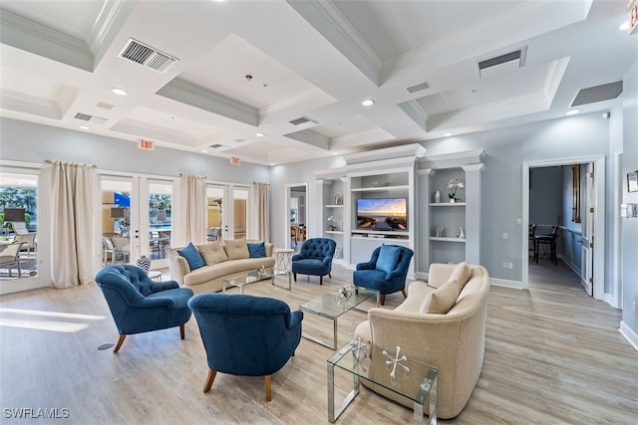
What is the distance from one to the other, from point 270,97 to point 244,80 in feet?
1.96

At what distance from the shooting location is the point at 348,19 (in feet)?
8.43

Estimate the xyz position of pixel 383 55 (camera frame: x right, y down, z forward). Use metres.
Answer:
(0.76, -1.85, 3.15)

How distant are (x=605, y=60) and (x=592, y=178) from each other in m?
2.47

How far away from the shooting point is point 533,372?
241 centimetres

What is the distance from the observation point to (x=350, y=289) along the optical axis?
12.0 ft

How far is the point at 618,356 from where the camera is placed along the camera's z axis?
104 inches

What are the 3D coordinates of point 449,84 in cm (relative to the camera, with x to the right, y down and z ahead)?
(159, -157, 327)

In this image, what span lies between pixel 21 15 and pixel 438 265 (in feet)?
17.4

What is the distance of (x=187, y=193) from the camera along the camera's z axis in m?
6.90

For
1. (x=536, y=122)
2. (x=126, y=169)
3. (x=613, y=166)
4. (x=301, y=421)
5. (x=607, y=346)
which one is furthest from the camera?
(x=126, y=169)

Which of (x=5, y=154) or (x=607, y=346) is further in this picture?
(x=5, y=154)

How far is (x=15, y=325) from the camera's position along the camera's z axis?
3352 mm

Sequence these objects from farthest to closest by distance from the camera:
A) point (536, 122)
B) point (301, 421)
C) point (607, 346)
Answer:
point (536, 122)
point (607, 346)
point (301, 421)

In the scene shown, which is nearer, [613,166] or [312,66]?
[312,66]

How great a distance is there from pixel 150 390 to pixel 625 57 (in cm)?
548

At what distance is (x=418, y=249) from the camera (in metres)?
5.78

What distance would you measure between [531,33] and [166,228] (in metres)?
7.49

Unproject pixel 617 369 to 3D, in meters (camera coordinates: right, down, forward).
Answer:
(2.72, 1.43, 2.44)

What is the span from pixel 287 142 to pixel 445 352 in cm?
538

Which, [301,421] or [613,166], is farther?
[613,166]

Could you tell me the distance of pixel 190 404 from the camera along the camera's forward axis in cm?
203

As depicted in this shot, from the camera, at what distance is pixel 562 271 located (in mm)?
6211
